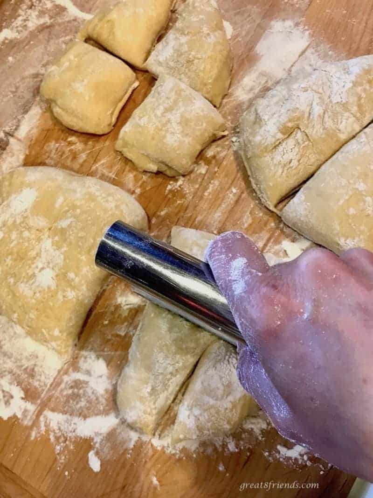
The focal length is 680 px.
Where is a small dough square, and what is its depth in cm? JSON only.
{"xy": [170, 129], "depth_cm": 39.9}
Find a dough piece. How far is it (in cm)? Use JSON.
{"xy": [162, 354], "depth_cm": 37.4}
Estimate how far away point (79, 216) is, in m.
0.390
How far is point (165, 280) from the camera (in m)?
0.353
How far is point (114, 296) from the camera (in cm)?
40.8
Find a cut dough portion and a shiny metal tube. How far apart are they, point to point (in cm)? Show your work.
Cut dough portion: pixel (174, 367), depth ≈ 37.5 cm
Shiny metal tube: pixel (167, 279), depth ≈ 35.3 cm
Difference across the image ≈ 4.9 cm
Depth difference = 37.5 − 35.3 = 2.2 cm
Distance = √(difference across the image² + depth difference²) = √(4.9² + 2.2²) = 5.4 cm
